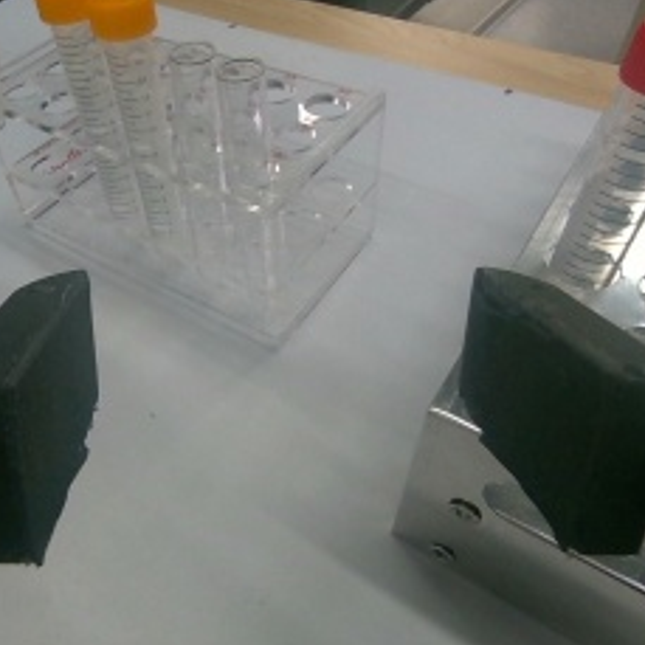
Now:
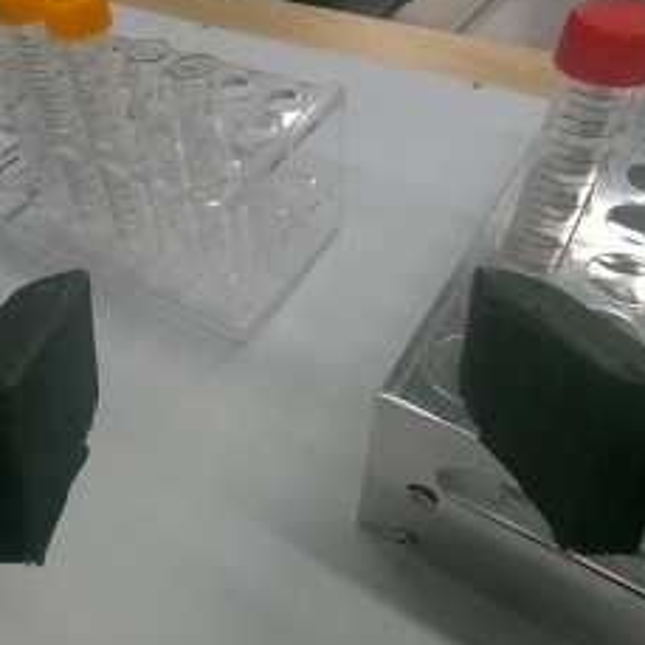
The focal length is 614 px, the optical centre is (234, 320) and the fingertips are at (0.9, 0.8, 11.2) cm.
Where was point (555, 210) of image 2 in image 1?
[605, 224]
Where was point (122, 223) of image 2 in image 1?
[155, 224]
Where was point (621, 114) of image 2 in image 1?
out of view
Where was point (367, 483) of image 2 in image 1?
[407, 495]
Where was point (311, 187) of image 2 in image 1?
[347, 192]
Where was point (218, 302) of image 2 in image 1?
[250, 306]
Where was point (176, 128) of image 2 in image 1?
[216, 131]
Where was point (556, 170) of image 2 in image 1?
[611, 184]
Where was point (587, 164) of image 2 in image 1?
[643, 180]
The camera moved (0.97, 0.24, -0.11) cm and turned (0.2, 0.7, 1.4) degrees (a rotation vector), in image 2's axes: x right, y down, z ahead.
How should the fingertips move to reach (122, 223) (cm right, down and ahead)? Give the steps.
Match in image 1: (155, 224)
Lens distortion: small
Corrected for the turn = (155, 224) rotated by (-0.2, -0.7, -1.4) degrees = (145, 228)
Shift in x = 145 - 122 = 23 px
Pixels from centre = 145 - 234 = -89 px
Depth = (focal length * move right - pixels from centre * move ahead) / shift = (614 * 0.97 - (-89) * (-0.11)) / 23 = (595.58 - 9.79) / 23 = 585.79 / 23 = 25.5 cm
Right of the camera = (x - centre x) * depth / focal length = (122 - 234) * 25.5 / 614 = -4.7 cm
Down from the camera = (y - centre y) * depth / focal length = (223 - 320) * 25.5 / 614 = -4.0 cm
Offset = (right, down, depth) - fingertips = (-4.7, -4.0, 25.5) - (0.9, 0.8, 11.2) = (-5.6, -4.8, 14.3) cm
Is that point where the fingertips would close? no
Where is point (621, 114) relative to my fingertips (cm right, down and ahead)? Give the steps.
Match in image 1: out of view, so can't triangulate
Estimated depth: about 13.0 cm
Right of the camera = (x - centre x) * depth / focal length = (621 - 234) * 13.0 / 614 = 8.2 cm
Down from the camera = (y - centre y) * depth / focal length = (114 - 320) * 13.0 / 614 = -4.4 cm
Offset = (right, down, depth) - fingertips = (8.2, -4.4, 13.0) - (0.9, 0.8, 11.2) = (7.3, -5.2, 1.8) cm
Is that point where the fingertips would close? no
